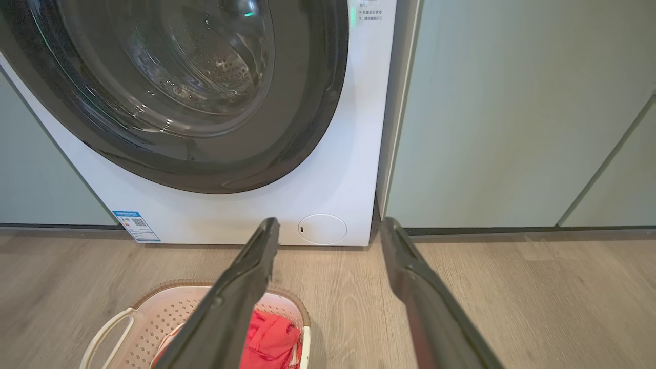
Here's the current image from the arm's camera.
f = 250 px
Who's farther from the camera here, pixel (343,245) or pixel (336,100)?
When pixel (343,245) and pixel (336,100) are compared by camera distance, the farther is pixel (343,245).

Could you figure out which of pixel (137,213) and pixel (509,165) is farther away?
Comparing pixel (137,213) with pixel (509,165), the object at greater depth is pixel (137,213).

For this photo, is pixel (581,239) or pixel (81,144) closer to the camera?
In this photo, of pixel (581,239) and pixel (81,144), the one closer to the camera is pixel (81,144).

